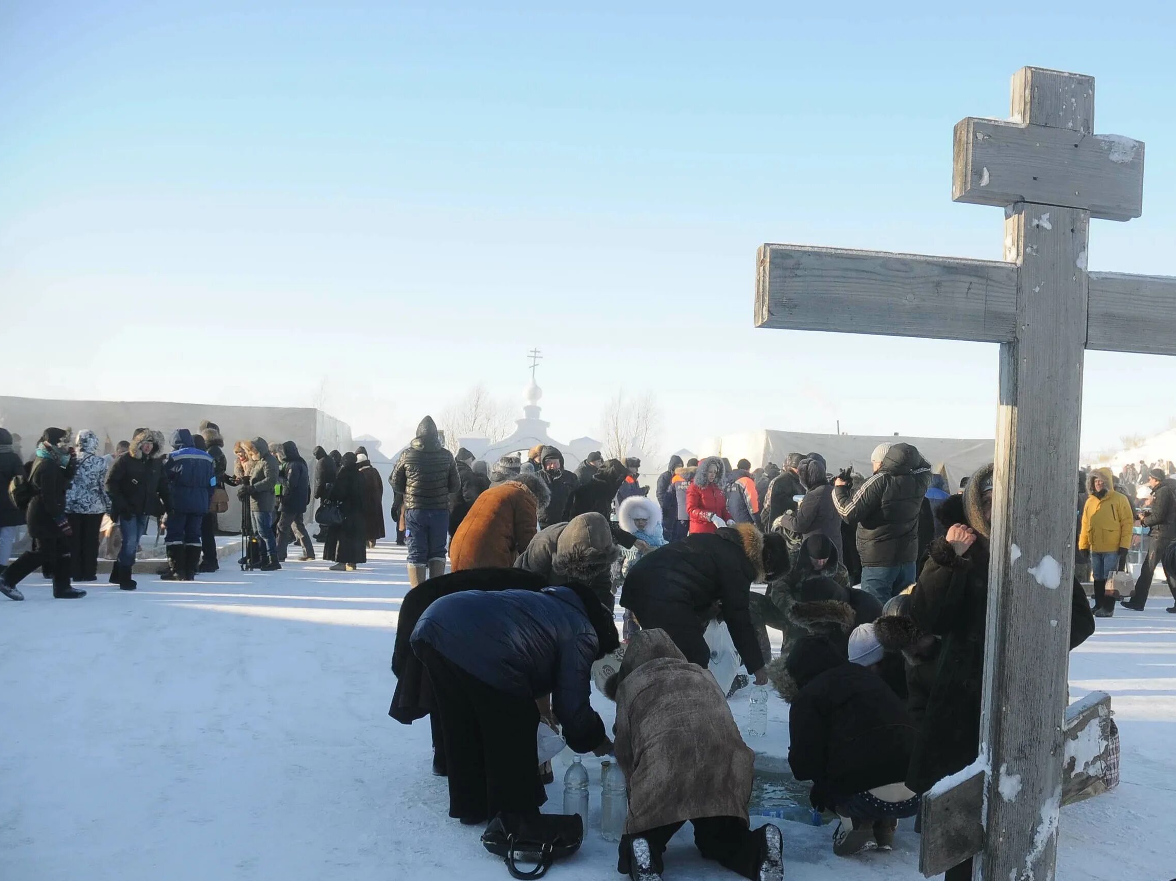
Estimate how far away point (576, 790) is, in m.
4.672
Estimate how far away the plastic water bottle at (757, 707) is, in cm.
619.9
